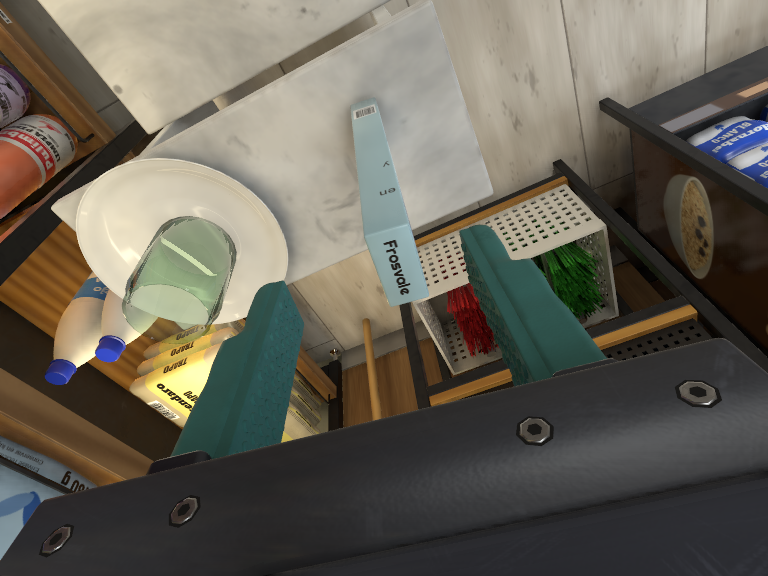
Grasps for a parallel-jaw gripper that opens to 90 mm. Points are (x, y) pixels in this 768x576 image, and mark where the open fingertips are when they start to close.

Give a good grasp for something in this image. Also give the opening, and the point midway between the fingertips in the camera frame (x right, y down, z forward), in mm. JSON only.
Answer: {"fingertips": [[354, 248], [431, 226]], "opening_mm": 46, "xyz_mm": [5, -29, 250]}

